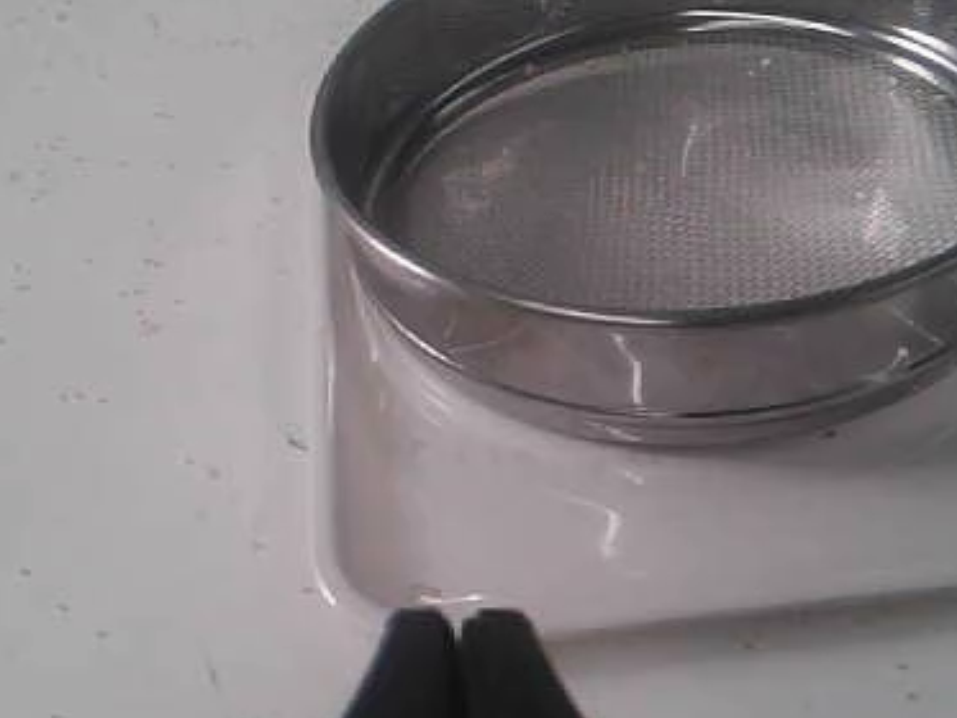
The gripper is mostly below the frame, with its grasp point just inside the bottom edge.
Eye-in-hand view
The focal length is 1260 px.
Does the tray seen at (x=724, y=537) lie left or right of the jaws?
Right.
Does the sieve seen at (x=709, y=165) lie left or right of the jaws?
Right.
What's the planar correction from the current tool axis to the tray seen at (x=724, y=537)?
6.6 cm to the right, then 7.0 cm down.
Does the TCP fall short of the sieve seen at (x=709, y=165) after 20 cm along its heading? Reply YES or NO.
YES.
